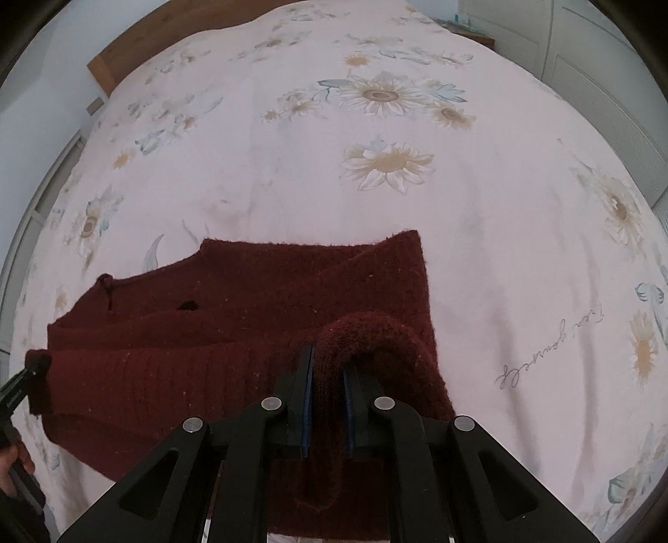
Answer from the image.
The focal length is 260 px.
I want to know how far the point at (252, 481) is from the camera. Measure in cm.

Its depth is about 4.6 cm.

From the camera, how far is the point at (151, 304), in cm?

The depth is 20.5 cm.

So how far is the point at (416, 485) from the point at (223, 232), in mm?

Estimated: 243 mm.

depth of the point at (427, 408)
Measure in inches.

The camera is 4.3 in from the point at (427, 408).

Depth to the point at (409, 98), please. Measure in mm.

It's about 270 mm away.

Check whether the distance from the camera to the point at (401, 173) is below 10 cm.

nope

